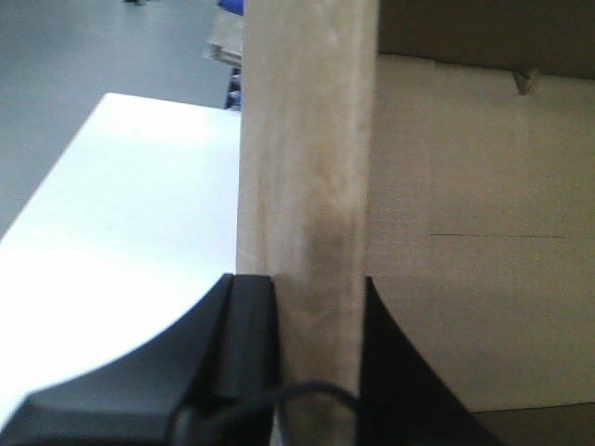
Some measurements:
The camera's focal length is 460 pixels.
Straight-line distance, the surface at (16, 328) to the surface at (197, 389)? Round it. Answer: 51 centimeters.
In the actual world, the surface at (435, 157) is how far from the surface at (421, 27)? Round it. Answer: 9 centimeters.
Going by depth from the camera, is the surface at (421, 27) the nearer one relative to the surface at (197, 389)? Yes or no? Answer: No.
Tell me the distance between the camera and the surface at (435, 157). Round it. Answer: 35 centimeters.
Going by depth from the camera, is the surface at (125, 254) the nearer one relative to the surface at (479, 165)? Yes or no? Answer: No.
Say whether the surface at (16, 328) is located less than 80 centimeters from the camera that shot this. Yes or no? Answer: Yes.
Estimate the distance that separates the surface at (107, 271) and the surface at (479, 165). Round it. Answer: 44 centimeters.
